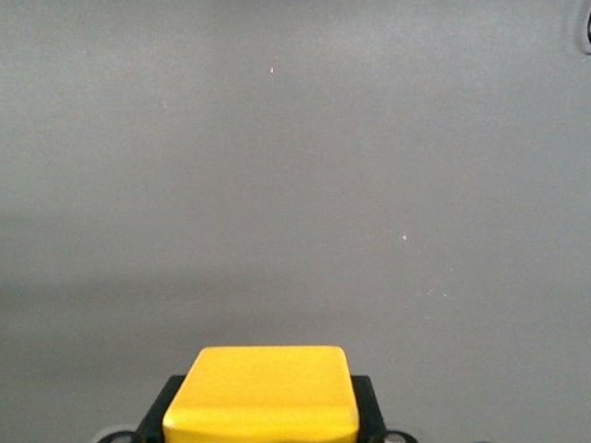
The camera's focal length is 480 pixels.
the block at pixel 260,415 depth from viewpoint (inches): 4.6
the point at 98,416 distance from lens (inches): 23.3
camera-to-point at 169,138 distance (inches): 20.6
